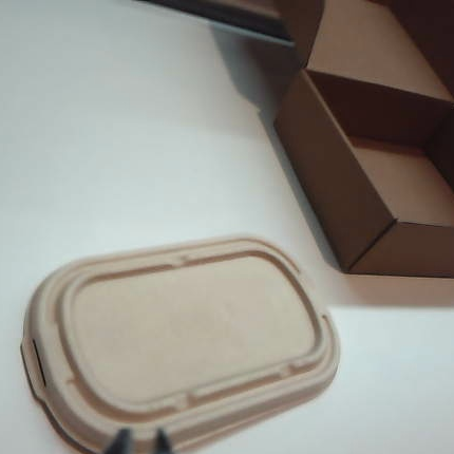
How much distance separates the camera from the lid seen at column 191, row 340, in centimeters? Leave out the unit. 27.1
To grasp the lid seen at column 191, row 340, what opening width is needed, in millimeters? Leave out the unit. 116
